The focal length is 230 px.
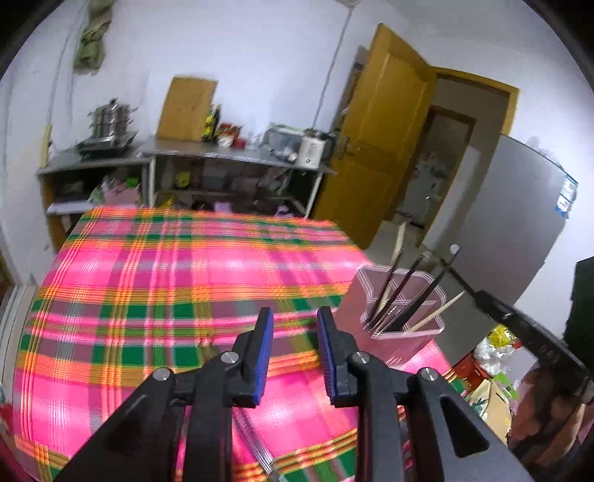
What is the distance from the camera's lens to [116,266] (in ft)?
1.07

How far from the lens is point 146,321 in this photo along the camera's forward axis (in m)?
0.27

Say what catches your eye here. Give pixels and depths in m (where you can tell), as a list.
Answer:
- plaid-covered table [167,297]: 0.318 m
- clear pink divided utensil holder [403,308]

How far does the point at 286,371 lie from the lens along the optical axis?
28.4 cm

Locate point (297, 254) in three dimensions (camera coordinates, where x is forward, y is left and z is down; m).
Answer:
(0.530, -0.010, -0.001)

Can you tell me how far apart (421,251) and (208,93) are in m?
2.93

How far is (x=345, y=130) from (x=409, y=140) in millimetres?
705

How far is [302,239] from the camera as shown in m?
0.60

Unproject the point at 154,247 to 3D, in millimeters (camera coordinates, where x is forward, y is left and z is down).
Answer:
(403, 280, -16)

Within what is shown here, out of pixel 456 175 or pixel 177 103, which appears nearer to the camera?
pixel 177 103

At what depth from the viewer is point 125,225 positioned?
425mm

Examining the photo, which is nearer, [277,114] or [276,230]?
[276,230]

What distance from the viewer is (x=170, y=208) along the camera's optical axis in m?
1.39

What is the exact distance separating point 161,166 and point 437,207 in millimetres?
3046

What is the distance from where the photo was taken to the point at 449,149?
2.58m

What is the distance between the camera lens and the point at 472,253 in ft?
2.82

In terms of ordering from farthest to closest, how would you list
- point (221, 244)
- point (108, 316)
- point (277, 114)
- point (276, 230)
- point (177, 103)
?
point (277, 114) > point (177, 103) > point (276, 230) > point (221, 244) > point (108, 316)

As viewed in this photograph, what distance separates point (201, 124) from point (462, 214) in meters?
2.88
